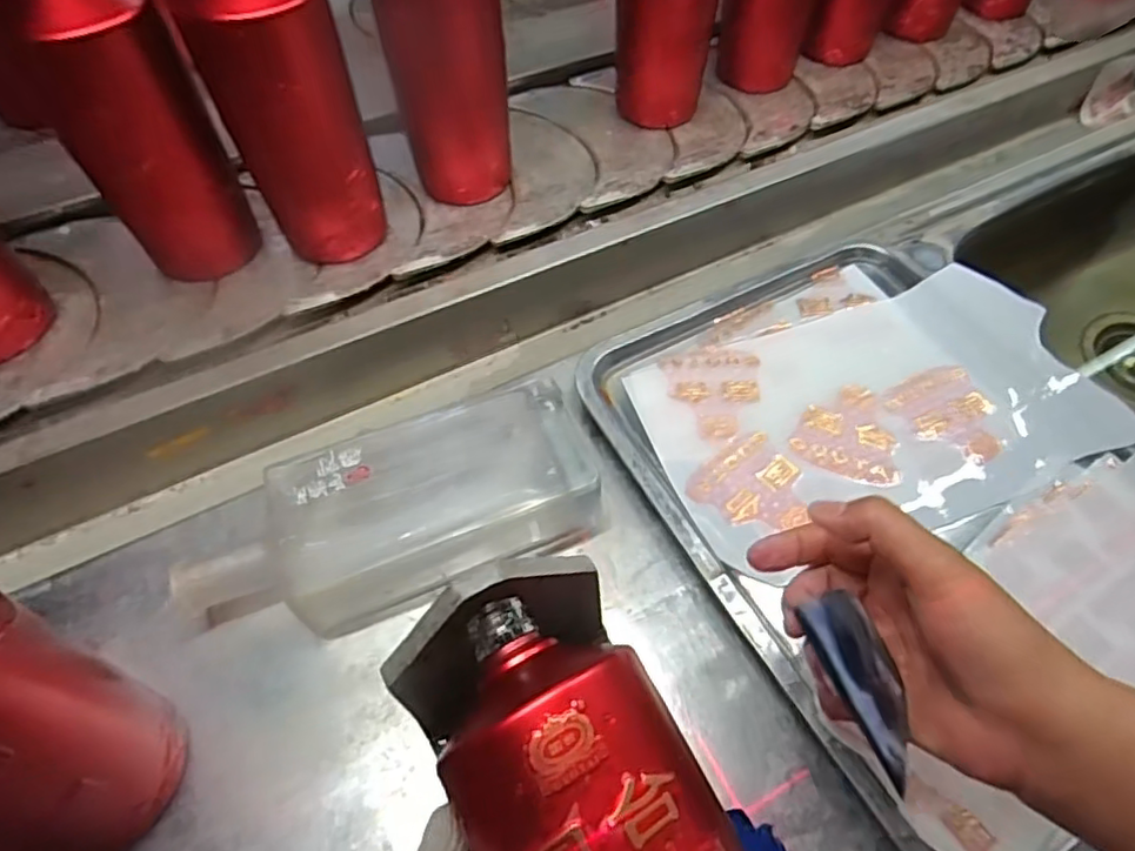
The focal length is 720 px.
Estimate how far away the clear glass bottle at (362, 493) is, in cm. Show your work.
Endpoints: (173, 598), (593, 450)
Physical size ≈ 25.1 cm
Apparent size = √((593 − 173)² + (598 − 450)²) = 445 px
Distance = focal length × physical size ÷ apparent size = 720 × 25.1 ÷ 445 = 40.6 cm
